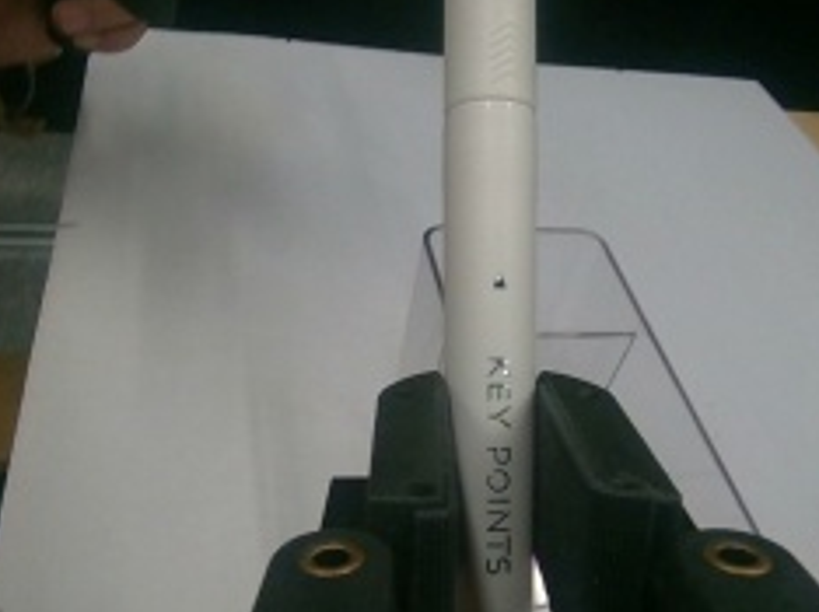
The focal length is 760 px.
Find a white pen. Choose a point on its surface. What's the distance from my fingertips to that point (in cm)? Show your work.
Where the fingertips would meet: at (468, 432), depth ≈ 11.2 cm
White pen: at (505, 445), depth ≈ 9.9 cm
Forward = object depth - fingertip depth = 9.9 - 11.2 = -1.3 cm
Right of the fingertips ≈ 0.4 cm
Down from the fingertips ≈ 0.1 cm
Straight-line distance = sqrt(forward^2 + right^2 + down^2) = sqrt((-1.3)^2 + 0.4^2 + 0.1^2) = 1.4 cm
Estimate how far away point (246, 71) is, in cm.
48.6
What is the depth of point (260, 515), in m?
0.28
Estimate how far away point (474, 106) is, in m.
0.10
